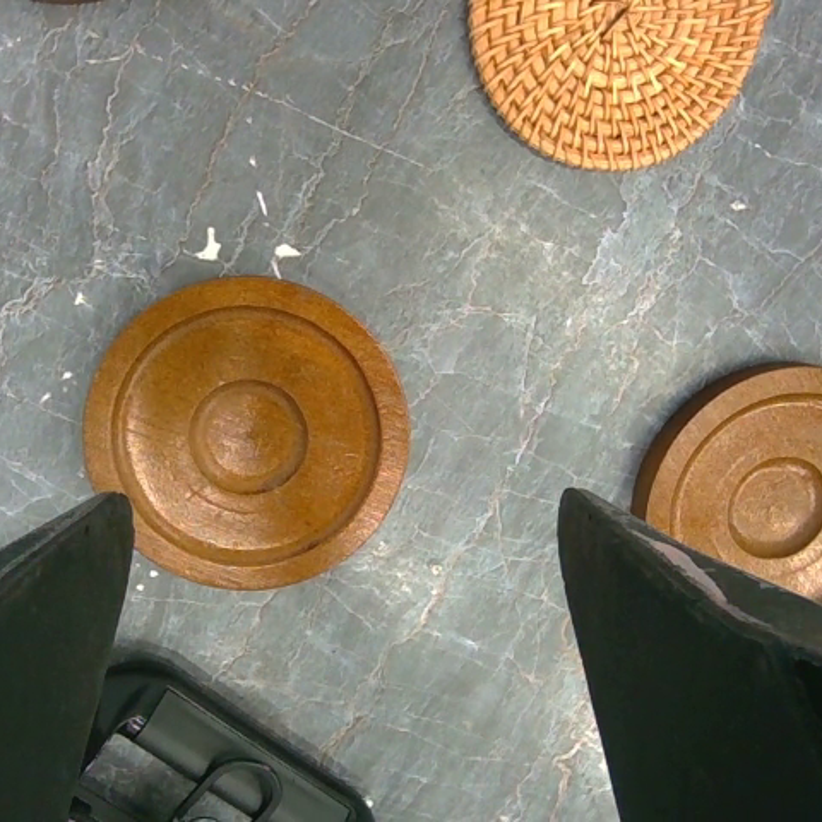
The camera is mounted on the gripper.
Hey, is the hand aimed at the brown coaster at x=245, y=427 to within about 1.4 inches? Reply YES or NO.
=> NO.
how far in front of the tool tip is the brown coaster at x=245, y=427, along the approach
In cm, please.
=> 8 centimeters.
